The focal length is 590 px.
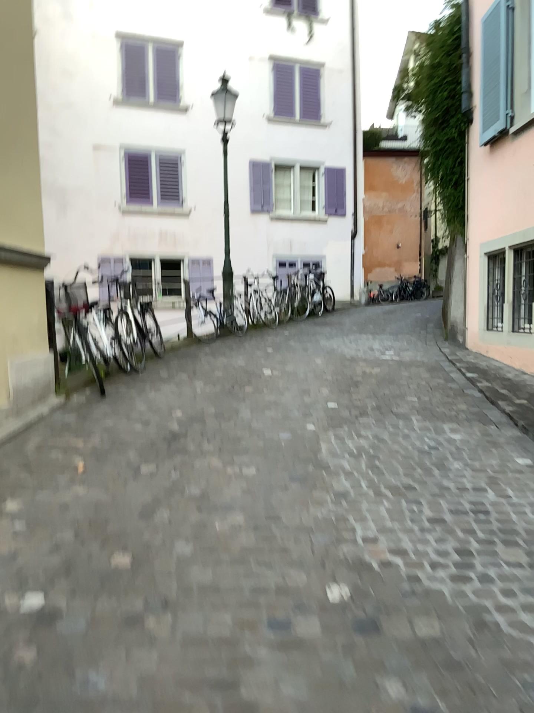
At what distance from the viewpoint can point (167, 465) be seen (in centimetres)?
350

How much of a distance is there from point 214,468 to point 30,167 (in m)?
2.78

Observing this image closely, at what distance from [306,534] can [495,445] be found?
6.07ft

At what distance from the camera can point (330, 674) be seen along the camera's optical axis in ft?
6.07

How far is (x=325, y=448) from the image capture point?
3.83 m

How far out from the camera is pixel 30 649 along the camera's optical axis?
1937 mm

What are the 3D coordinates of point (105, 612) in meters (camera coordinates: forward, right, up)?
(2.12, -0.57, -0.94)

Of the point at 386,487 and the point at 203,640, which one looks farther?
the point at 386,487

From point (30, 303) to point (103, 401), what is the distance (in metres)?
0.95

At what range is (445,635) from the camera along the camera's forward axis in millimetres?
2033

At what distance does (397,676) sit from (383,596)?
16.9 inches

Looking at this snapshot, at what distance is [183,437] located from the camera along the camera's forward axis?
13.1 ft

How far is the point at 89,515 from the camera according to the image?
2.86m

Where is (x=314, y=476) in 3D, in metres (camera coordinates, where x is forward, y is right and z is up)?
(3.38, 0.28, -0.73)

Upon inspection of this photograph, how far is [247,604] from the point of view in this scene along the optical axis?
2.20 metres

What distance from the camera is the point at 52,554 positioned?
251cm

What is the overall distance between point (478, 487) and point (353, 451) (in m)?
0.82

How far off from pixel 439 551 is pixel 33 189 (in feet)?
12.6

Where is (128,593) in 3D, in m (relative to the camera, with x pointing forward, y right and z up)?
(2.24, -0.52, -0.92)
